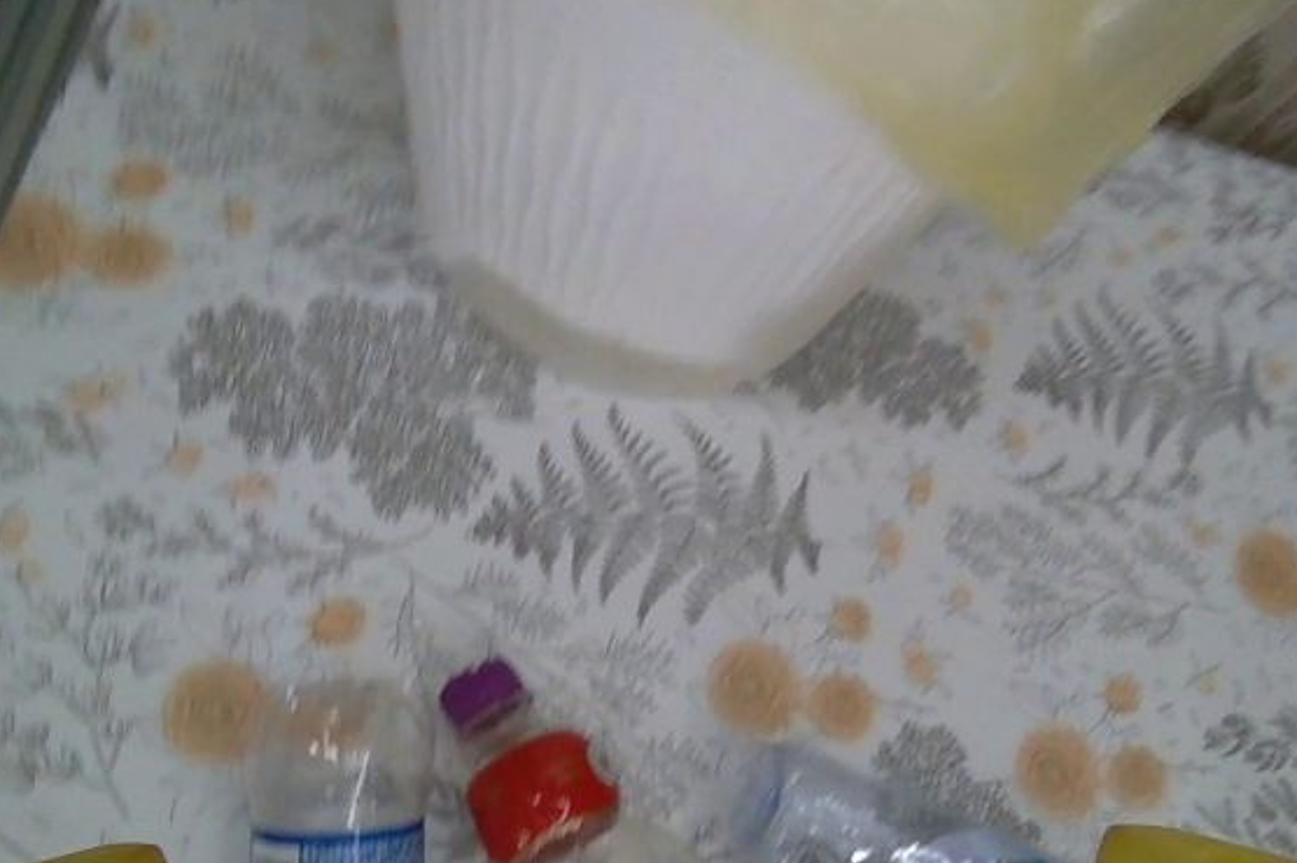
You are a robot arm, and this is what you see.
Can you estimate how wide the red label actually is? I need it in centimeters. Return JSON.
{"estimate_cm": 4.6}
Tell me the distance from the viewpoint to the bottle at (x=339, y=780). I need it in centimeters. Return JSON.
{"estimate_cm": 29.4}
